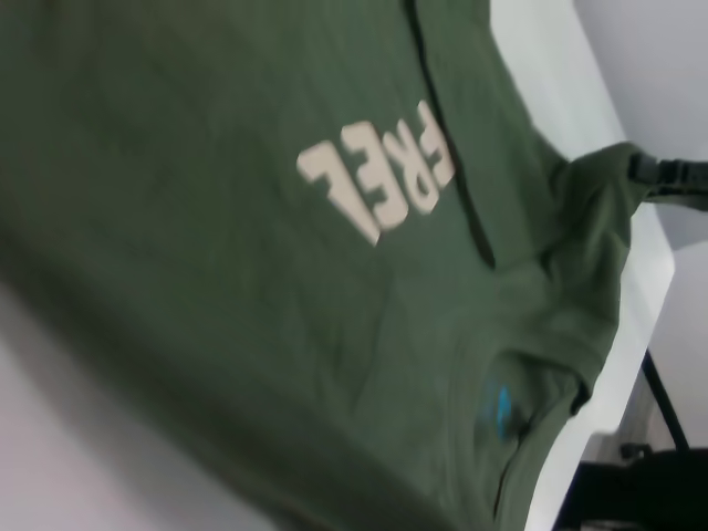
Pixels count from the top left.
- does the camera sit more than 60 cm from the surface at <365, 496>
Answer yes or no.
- no
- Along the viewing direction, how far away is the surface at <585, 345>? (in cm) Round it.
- 45 cm
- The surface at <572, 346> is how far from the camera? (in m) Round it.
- 0.45 m
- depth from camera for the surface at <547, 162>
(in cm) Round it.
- 56 cm
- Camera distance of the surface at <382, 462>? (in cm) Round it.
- 28 cm
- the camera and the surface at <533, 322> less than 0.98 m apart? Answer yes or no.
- yes
